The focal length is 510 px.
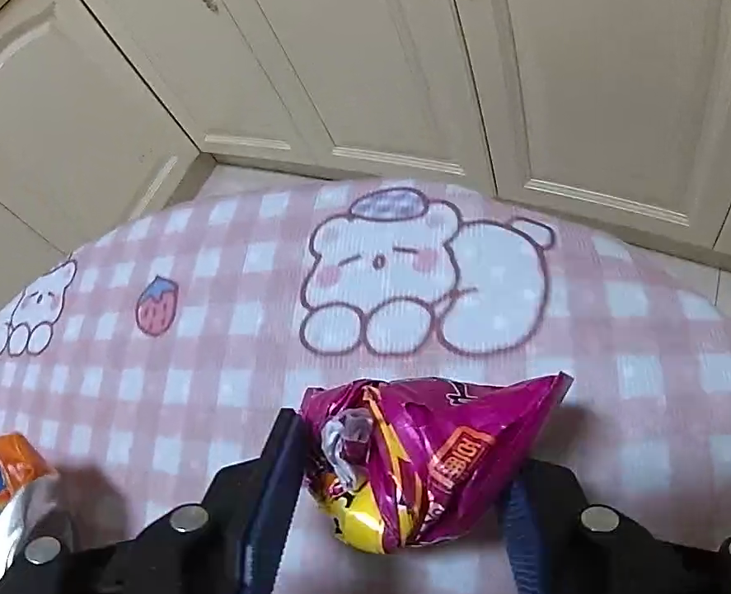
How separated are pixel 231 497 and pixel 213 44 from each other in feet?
3.083

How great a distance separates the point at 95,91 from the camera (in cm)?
94.8

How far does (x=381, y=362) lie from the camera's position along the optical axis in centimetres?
14.5

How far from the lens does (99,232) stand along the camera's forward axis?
109.2 centimetres

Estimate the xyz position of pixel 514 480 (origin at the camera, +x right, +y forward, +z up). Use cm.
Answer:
(3.0, 9.5, -3.7)

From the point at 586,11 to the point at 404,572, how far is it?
590mm

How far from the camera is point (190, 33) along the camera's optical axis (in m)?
0.824

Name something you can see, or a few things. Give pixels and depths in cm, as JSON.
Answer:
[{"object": "wrapper", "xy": [426, 455], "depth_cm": 9.5}]

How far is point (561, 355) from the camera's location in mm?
127

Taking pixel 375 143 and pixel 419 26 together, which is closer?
pixel 419 26

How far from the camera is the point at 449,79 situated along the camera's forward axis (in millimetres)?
694

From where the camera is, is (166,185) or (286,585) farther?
(166,185)

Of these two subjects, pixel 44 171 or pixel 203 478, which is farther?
pixel 44 171

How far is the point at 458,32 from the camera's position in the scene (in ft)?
1.976

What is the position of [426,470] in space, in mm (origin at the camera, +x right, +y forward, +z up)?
(11, 94, -33)

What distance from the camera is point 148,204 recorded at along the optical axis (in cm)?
117.4

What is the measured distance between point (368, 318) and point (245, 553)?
0.090 metres

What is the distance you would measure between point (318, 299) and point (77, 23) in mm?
1081
